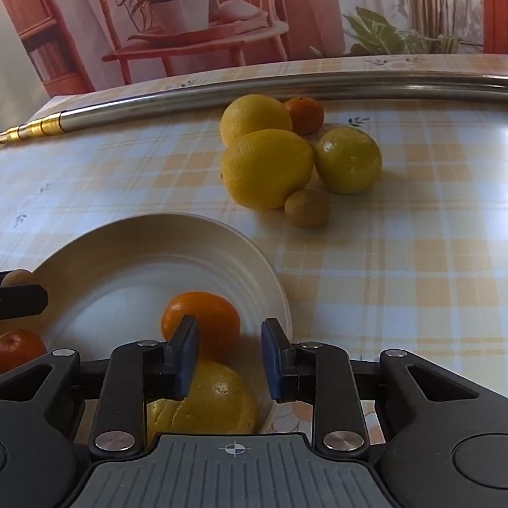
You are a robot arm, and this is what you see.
In this picture, the plate at x=111, y=282 is positioned, with respect to the yellow-green fruit at x=266, y=165, to the left.
To get the orange at x=306, y=113 to the position of the plate at x=111, y=282, move it in camera terms 15.2 cm to the left, 14.1 cm down and 6.4 cm back.
The way the plate at x=111, y=282 must go, vertically in the frame, to land at the yellow-green fruit at x=266, y=165 is up.
